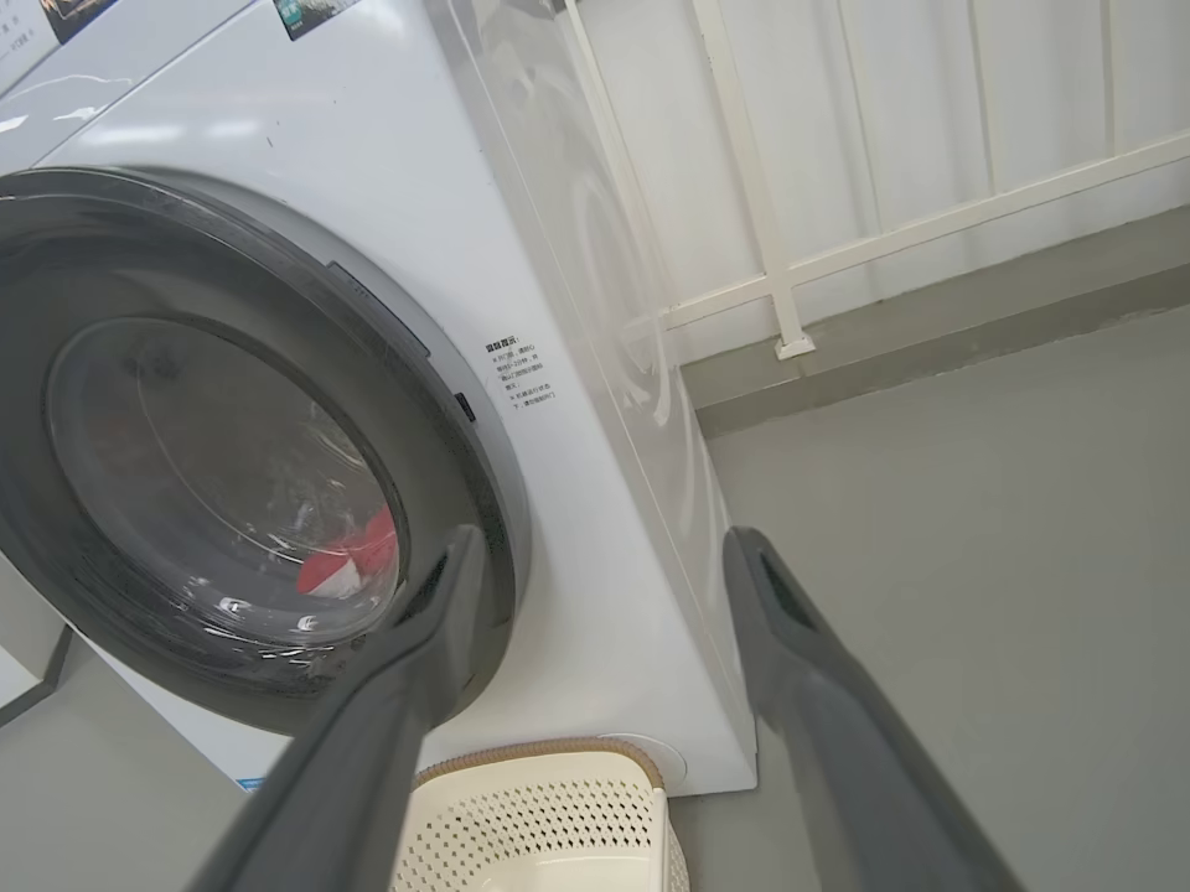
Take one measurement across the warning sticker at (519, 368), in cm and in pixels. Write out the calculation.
Actual size ~ 4.5 cm
Edges: (507, 337), (534, 405)
Size in the image = sqrt((534 - 507)**2 + (405 - 337)**2) = 73 px
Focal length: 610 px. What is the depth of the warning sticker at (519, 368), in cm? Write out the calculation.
Distance from the camera = focal length * actual size / size in the image = 610 * 4.5 / 73 = 37.6 cm
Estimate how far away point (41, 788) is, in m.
1.154
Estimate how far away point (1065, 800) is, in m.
0.481
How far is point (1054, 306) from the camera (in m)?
1.009
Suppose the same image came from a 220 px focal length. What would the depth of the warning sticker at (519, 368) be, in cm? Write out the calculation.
Distance from the camera = focal length * actual size / size in the image = 220 * 4.5 / 73 = 13.6 cm
